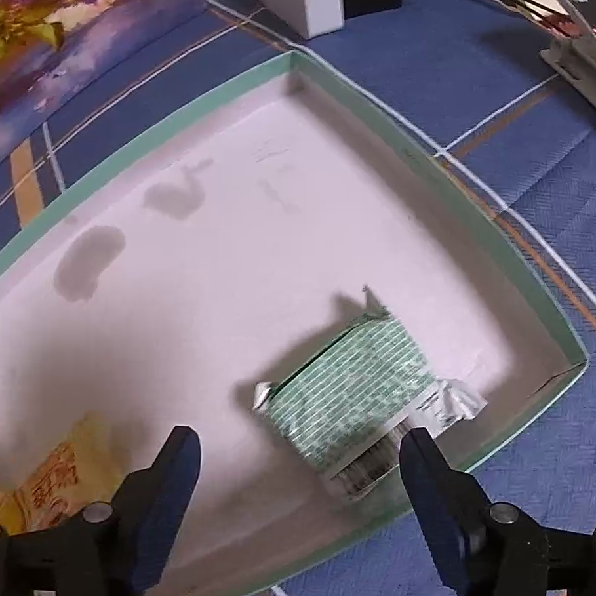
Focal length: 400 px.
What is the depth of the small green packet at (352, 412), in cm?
14.6
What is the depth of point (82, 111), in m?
0.282
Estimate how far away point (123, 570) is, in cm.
6.0
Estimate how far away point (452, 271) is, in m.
0.176
